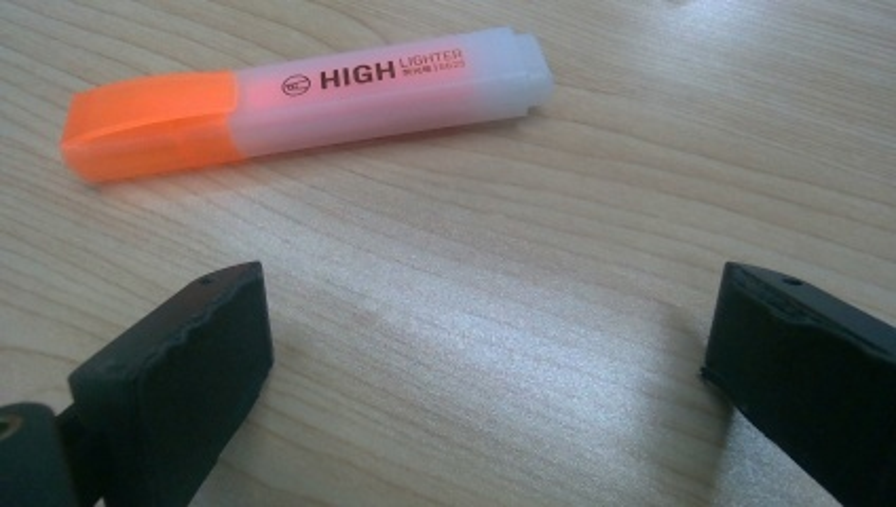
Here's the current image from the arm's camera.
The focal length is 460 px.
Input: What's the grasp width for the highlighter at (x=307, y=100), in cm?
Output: 2.2 cm.
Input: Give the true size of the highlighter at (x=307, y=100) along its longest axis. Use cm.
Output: 12.0 cm.
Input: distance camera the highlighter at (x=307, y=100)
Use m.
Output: 0.113 m.
